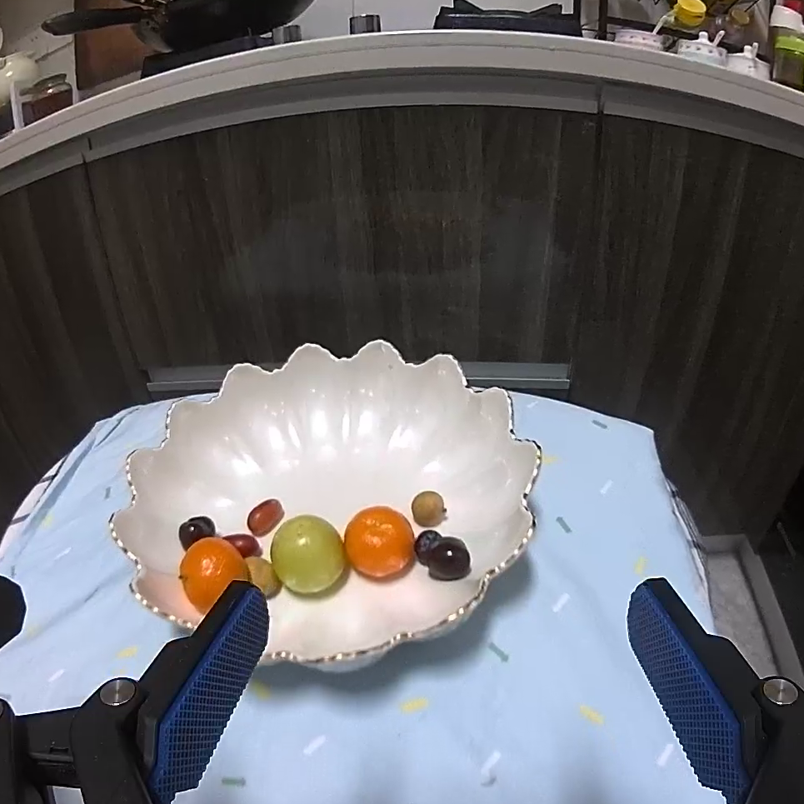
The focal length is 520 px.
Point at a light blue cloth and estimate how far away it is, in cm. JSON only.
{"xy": [441, 745], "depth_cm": 24.6}
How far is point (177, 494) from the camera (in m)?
0.346
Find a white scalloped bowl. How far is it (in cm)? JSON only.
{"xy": [349, 420], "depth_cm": 42.6}
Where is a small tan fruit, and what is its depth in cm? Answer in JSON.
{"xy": [430, 507], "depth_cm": 35.3}
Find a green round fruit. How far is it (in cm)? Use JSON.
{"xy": [307, 555], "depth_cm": 29.8}
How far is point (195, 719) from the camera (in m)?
0.071
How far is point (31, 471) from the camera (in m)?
0.775
